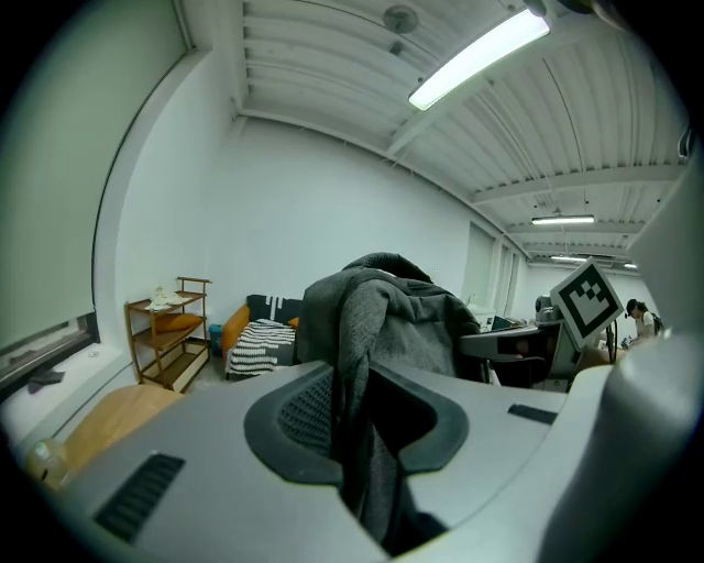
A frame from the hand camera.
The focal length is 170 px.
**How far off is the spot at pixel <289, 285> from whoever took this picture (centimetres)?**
208.9 cm

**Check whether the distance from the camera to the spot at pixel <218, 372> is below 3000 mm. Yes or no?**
yes

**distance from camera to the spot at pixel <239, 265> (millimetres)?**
1822 mm

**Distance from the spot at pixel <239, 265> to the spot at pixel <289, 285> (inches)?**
26.9 in

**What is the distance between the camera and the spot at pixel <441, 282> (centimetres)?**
313.1 cm

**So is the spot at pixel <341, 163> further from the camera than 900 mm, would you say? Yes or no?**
yes

